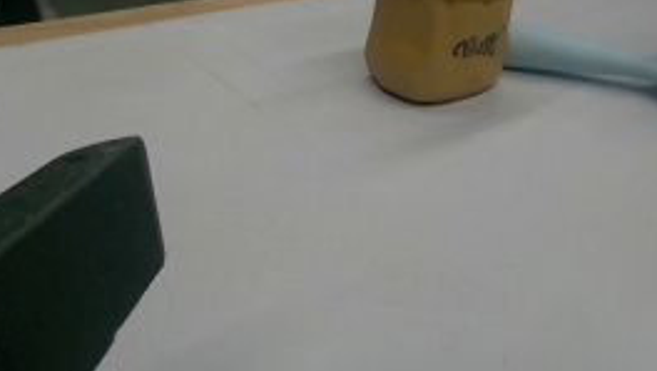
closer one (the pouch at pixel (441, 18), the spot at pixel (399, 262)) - the spot at pixel (399, 262)
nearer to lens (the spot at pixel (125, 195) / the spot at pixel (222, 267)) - the spot at pixel (125, 195)
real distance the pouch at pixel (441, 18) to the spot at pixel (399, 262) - 0.14 meters
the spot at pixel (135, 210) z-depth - 0.09 meters
